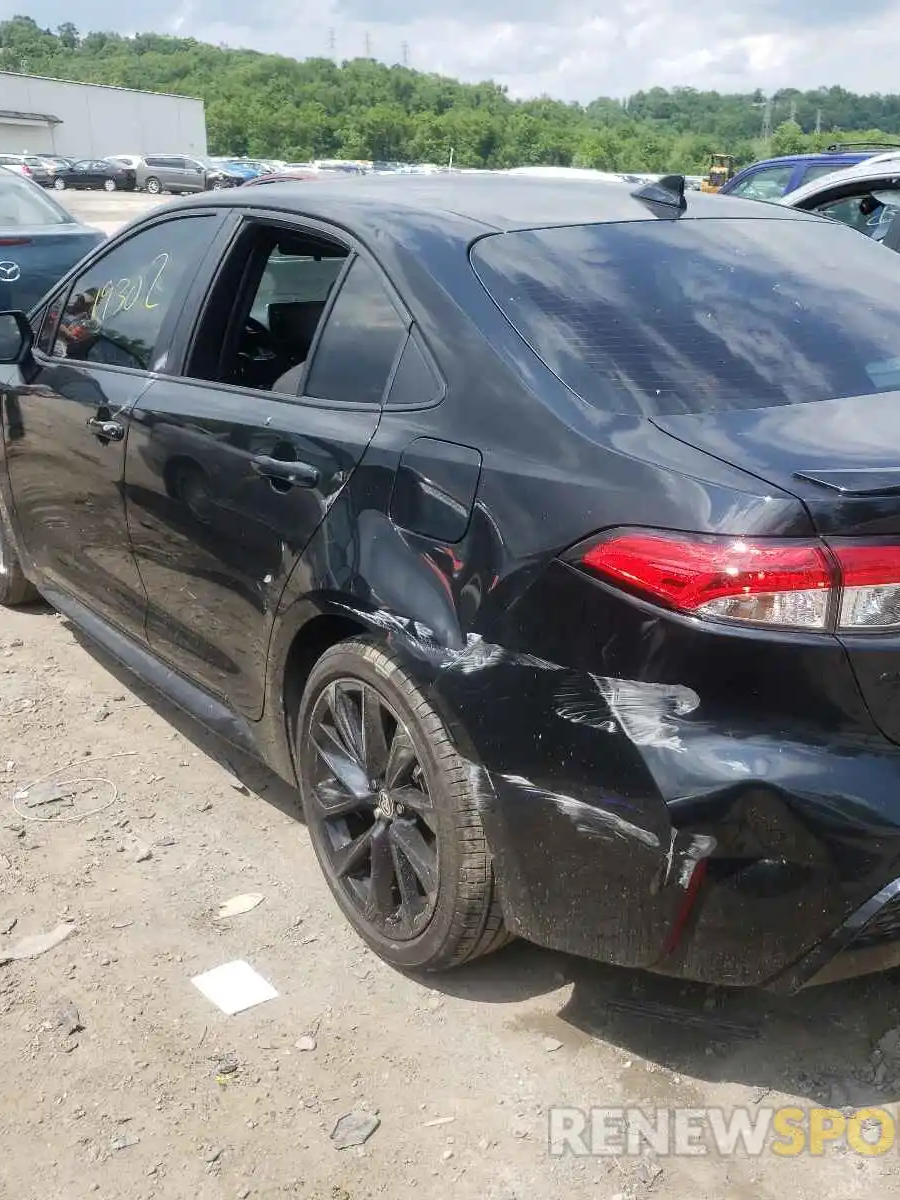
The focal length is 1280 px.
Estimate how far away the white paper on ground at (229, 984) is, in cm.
295.3
